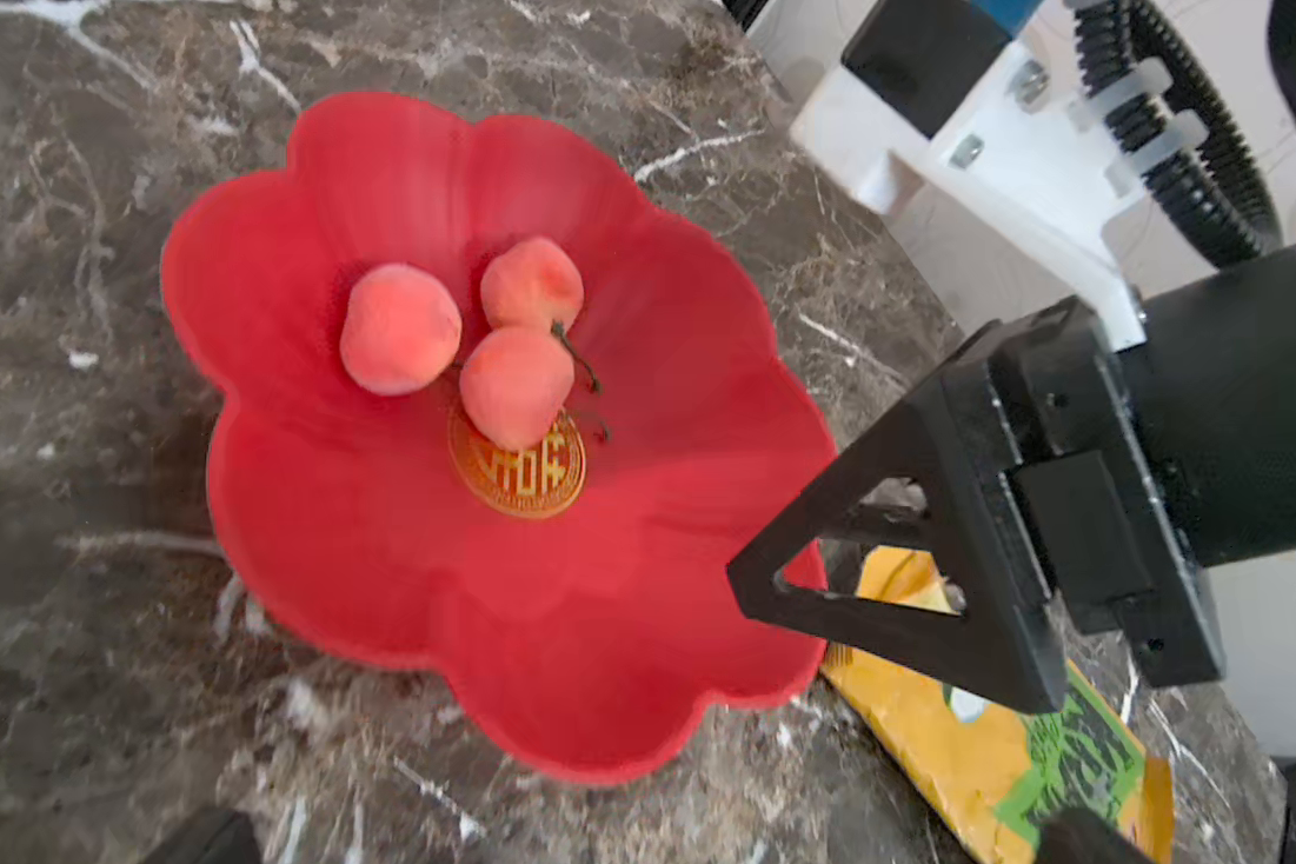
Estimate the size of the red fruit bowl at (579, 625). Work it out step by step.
Real span ≈ 23.9 cm
Opposite edges: (325, 100), (667, 760)
Apparent span = √((667 - 325)² + (760 - 100)²) = 743 px
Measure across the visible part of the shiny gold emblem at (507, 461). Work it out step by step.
Real span ≈ 5.5 cm
Opposite edges: (452, 456), (585, 469)
Apparent span = √((585 - 452)² + (469 - 456)²) = 134 px
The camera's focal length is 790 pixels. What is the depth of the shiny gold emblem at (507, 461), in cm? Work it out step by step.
Distance from the camera = focal length · real span / apparent span = 790 · 5.5 / 134 = 32.4 cm
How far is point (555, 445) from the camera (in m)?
0.328
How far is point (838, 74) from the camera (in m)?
0.190
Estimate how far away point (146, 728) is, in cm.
20.7
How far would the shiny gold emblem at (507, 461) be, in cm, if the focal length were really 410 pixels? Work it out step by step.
Distance from the camera = focal length · real span / apparent span = 410 · 5.5 / 134 = 16.8 cm
